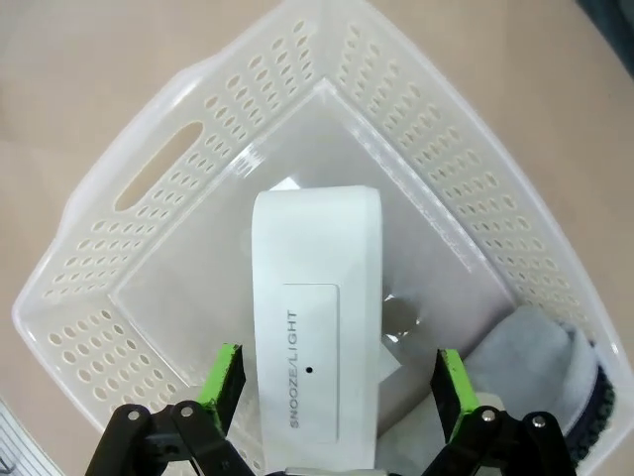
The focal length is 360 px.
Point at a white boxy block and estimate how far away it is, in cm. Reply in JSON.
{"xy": [315, 326], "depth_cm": 13.3}
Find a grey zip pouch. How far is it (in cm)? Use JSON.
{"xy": [540, 367], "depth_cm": 14.1}
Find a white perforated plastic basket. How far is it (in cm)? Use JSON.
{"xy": [417, 130], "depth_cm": 15.5}
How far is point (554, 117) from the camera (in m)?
0.20
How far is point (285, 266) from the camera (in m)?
0.13
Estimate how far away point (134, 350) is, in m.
0.19
